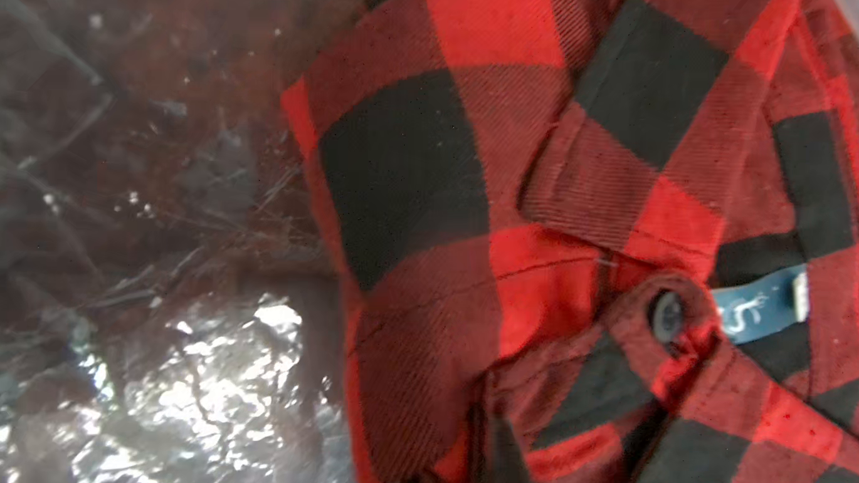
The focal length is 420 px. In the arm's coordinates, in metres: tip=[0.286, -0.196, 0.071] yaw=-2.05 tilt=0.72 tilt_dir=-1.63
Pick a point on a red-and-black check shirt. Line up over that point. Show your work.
Red-and-black check shirt: pixel (517, 123)
Where the gripper would land: (353, 334)
Offset right in the image: about 0.021 m
Offset up in the image: about 0.065 m
Image right, in the arm's axes = (cos(yaw), sin(yaw)) = (cos(-2.05), sin(-2.05)) = (-0.461, -0.887)
Image up, in the arm's axes = (-sin(yaw), cos(yaw)) = (0.887, -0.461)
Move = offset right * image right + offset up * image up = 0.021 * (-0.461, -0.887) + 0.065 * (0.887, -0.461) = (0.048, -0.049) m
Goal = tip + move = (0.286, -0.196) + (0.048, -0.049) = (0.334, -0.245) m
Distance to move = sqrt(0.048^2 + (-0.049)^2) = 0.069 m
Lined up before the move (within 0.02 m)? 0.069 >= 0.02, so no
